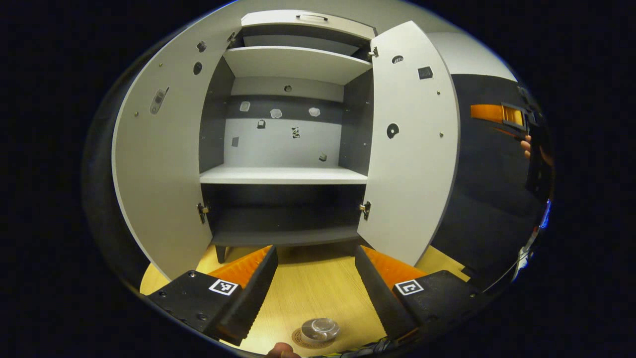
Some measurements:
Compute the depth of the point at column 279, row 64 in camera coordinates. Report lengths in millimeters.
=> Maybe 401 millimeters.
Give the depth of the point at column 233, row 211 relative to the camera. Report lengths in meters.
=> Close to 0.493 meters.
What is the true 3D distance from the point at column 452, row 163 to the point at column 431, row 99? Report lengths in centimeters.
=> About 14.2 centimeters apart.
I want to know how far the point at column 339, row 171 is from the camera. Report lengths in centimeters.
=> I'd estimate 51.3 centimeters.
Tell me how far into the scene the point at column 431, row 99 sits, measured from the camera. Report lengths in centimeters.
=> That's 20.0 centimeters.
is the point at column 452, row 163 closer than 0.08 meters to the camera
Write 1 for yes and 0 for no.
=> 0
